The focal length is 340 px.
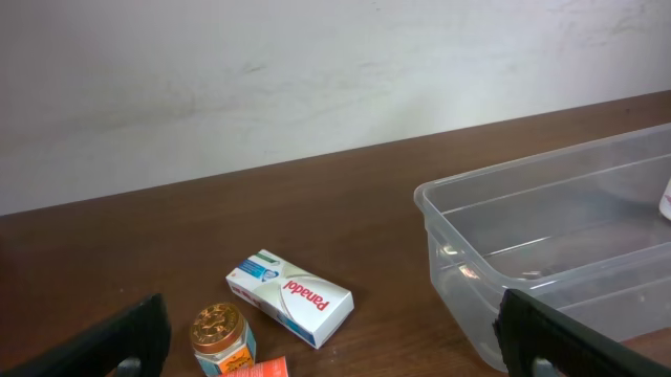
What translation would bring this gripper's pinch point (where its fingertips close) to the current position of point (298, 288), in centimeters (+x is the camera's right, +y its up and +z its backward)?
(-3.3, -5.4, -20.8)

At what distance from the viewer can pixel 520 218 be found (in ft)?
1.107

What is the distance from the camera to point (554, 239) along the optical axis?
35.3cm

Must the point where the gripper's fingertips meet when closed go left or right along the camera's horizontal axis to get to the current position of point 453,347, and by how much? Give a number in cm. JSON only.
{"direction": "right", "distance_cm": 9.3}

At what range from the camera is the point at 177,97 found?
54.9cm

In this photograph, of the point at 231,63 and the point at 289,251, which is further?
the point at 231,63

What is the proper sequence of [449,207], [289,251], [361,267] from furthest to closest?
[289,251] → [361,267] → [449,207]

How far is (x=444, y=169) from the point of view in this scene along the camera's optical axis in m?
0.519

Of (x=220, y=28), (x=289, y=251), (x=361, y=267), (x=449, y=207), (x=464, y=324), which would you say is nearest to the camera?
(x=464, y=324)

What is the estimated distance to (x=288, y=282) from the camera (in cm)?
31.1

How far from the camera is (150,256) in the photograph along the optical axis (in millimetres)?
430

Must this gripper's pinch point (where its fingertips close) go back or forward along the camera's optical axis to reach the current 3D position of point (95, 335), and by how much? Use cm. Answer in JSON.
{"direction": "back", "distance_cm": 2.6}

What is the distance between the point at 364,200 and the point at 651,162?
0.311 m

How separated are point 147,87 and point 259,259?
0.373 metres

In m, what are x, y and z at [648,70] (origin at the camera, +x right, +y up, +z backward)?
(0.594, 0.227, -0.642)

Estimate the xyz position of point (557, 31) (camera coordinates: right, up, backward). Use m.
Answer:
(0.384, 0.275, -0.586)

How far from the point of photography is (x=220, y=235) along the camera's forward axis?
447 mm

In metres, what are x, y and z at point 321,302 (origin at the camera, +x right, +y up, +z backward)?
(-0.013, -0.095, -0.287)

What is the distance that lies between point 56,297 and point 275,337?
27.9cm

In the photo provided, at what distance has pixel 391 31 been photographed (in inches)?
21.61

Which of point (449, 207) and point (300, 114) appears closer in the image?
point (449, 207)

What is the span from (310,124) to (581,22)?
50.2 cm

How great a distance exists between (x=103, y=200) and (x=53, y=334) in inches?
12.37

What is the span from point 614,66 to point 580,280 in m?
0.632

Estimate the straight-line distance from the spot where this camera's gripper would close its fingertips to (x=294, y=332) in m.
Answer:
0.216

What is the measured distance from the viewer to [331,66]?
0.560 metres

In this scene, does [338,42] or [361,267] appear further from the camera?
[338,42]
